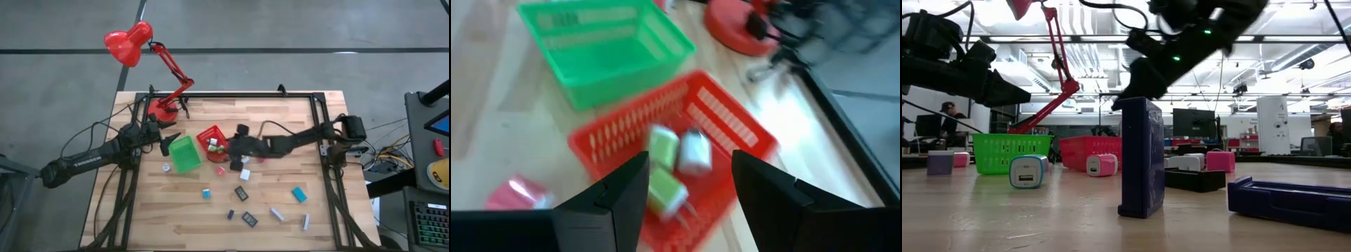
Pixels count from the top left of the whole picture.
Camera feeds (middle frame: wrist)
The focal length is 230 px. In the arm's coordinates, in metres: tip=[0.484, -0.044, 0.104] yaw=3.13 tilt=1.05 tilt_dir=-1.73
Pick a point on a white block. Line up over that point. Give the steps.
White block: at (696, 152)
Going straight down, the gripper lands at: (654, 225)
Gap right in the picture: about 0.028 m
Gap up in the picture: about 0.058 m
Picture right, in the arm's axes = (cos(yaw), sin(yaw)) = (cos(3.13), sin(3.13)) = (-1.000, 0.012)
Picture up, in the arm's axes = (-sin(yaw), cos(yaw)) = (-0.012, -1.000)
Move = gap right * picture right + gap up * picture up = 0.028 * (-1.000, 0.012) + 0.058 * (-0.012, -1.000) = (-0.029, -0.058) m
Goal = tip + move = (0.484, -0.044) + (-0.029, -0.058) = (0.455, -0.102) m
Length of the move = sqrt((-0.029)^2 + (-0.058)^2) = 0.065 m
Lined up before the move (within 0.02 m)? 0.065 >= 0.02, so no
